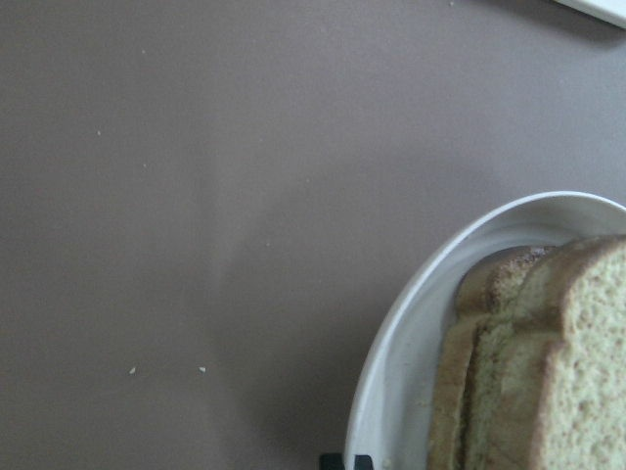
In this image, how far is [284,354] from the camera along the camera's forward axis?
20.7cm

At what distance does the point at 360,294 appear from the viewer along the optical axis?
220 millimetres

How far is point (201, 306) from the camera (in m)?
0.20

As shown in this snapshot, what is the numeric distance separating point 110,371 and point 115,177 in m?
0.08

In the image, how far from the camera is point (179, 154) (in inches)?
7.78

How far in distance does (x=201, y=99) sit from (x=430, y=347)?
5.60 inches

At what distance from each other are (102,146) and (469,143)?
0.18 m

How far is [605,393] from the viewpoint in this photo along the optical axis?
146 millimetres

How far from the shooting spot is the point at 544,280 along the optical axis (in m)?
0.15

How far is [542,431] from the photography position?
137 mm

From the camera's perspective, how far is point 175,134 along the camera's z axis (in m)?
0.20

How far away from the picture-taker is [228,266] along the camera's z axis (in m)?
0.20

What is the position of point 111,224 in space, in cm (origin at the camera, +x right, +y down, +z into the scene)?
(-8.3, -0.5, 18.8)

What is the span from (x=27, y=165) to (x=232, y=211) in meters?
0.08

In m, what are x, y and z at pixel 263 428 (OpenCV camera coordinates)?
(-0.022, 0.085, 0.203)

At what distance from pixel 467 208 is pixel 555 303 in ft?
0.33

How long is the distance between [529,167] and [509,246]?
0.308 ft

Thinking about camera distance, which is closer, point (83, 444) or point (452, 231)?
point (83, 444)

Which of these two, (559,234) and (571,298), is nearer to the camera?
(571,298)

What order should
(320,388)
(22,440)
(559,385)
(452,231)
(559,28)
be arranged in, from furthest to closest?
1. (559,28)
2. (452,231)
3. (320,388)
4. (22,440)
5. (559,385)

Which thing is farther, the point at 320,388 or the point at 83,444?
the point at 320,388

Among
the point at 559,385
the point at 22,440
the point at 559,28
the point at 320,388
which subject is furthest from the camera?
the point at 559,28

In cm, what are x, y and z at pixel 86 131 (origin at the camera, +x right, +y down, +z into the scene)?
(-9.3, -4.4, 18.7)
